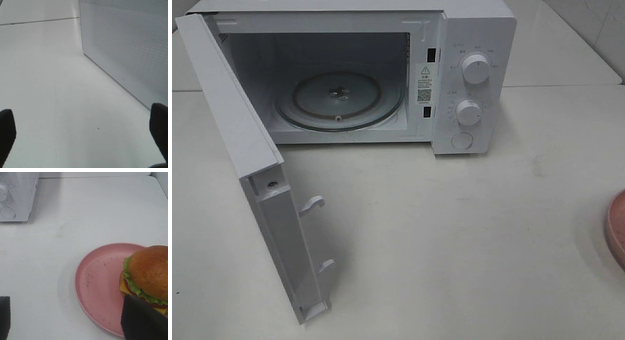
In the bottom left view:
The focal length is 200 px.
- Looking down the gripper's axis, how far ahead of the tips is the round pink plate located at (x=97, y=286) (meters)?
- 0.250 meters
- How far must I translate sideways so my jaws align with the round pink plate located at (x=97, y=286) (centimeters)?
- right: 6.9 centimeters
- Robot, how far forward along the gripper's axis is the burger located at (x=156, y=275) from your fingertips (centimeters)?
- 16.7 centimeters
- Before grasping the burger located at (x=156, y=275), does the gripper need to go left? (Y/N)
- N
